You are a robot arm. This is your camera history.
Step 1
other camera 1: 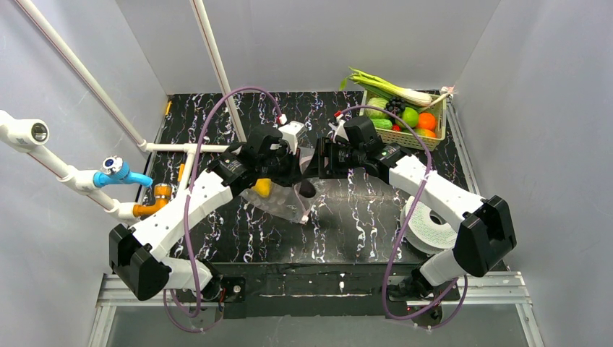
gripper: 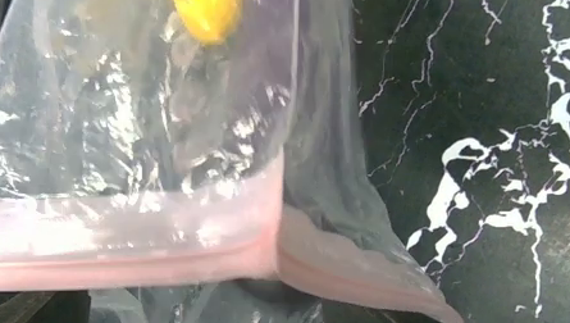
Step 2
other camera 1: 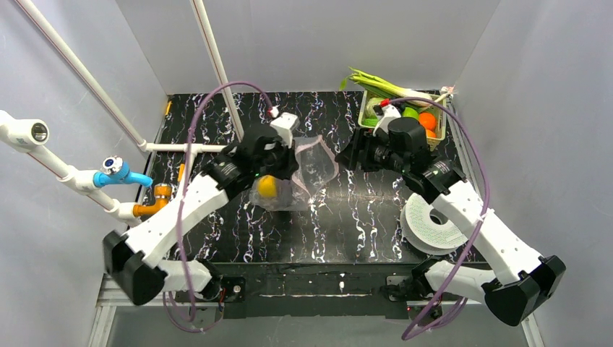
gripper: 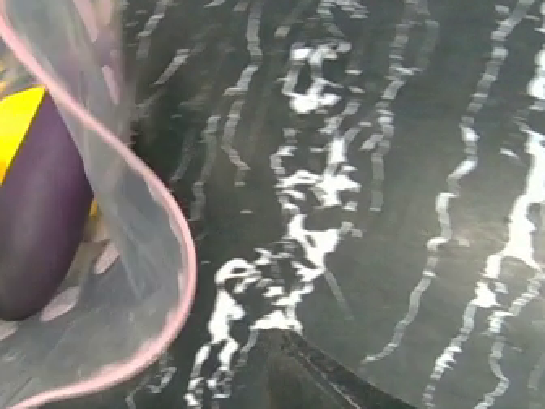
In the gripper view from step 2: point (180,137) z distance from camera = 448 mm
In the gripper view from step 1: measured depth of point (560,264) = 268 mm
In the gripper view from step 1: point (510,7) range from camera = 269 mm
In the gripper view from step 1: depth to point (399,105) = 303 mm
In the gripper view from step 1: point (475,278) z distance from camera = 291 mm
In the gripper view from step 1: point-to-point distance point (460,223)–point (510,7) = 104 mm
